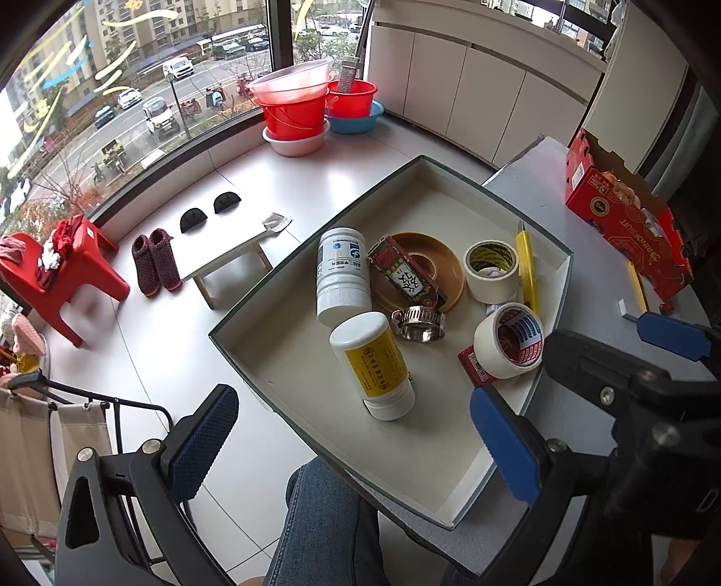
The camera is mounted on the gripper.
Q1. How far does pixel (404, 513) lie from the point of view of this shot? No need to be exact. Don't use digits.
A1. one hundred fifty-five millimetres

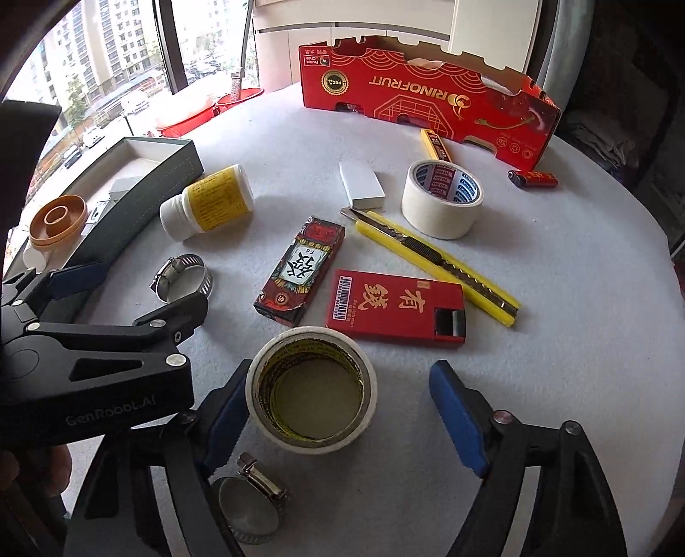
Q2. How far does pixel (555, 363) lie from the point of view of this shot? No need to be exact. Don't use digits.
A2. one hundred eighteen millimetres

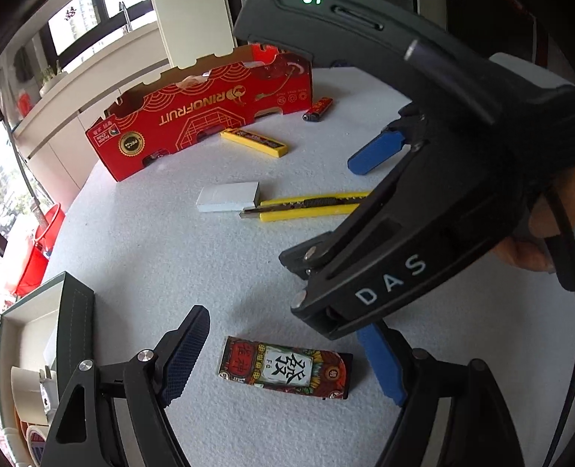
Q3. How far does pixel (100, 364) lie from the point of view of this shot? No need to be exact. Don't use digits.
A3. one hundred two millimetres

